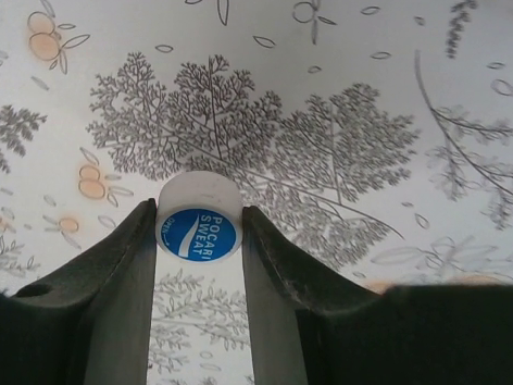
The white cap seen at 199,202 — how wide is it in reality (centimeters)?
About 2.7 centimeters
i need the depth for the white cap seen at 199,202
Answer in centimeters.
About 13.3 centimeters
